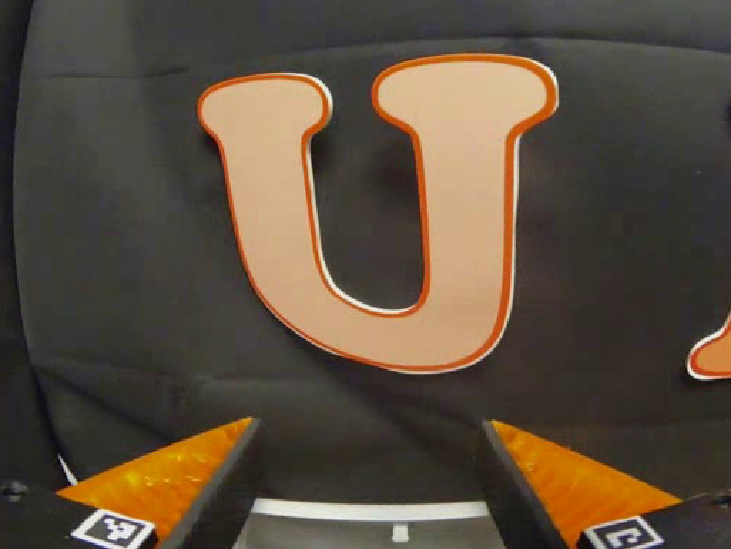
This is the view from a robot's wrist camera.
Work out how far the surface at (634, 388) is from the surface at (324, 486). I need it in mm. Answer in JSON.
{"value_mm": 341}
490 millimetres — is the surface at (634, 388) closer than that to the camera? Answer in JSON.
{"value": true}
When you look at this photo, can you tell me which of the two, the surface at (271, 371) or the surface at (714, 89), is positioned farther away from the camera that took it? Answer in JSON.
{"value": "surface at (271, 371)"}
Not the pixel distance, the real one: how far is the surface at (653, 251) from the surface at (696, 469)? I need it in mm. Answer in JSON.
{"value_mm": 291}
